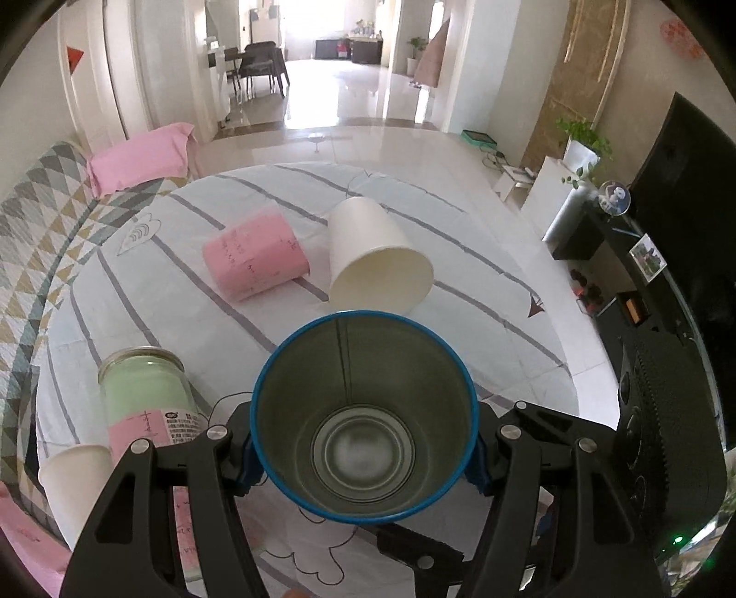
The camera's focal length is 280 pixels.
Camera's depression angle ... 54°
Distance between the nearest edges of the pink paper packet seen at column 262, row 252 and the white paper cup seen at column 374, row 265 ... 1.9cm
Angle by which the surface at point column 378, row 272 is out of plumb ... 4°
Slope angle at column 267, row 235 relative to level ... 27°
